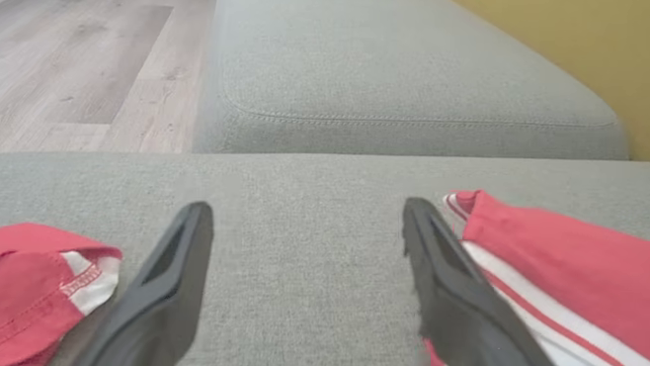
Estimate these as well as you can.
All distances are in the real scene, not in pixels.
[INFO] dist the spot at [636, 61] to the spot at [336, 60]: 42.5 cm
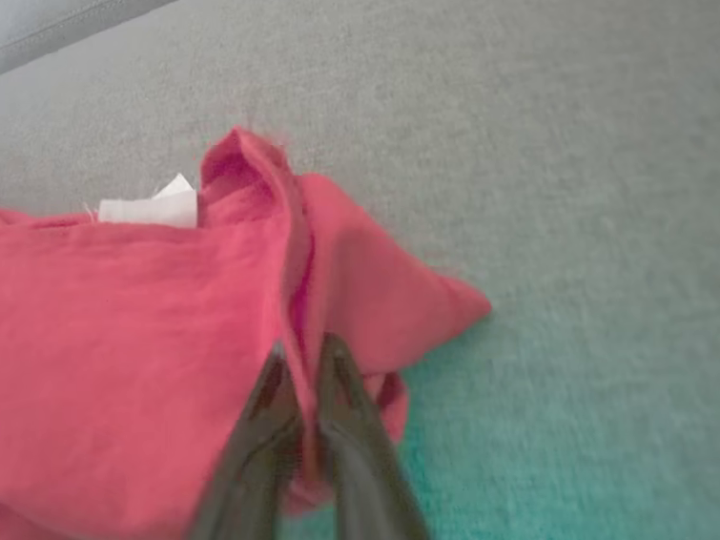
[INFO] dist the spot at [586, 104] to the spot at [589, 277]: 6.4 cm
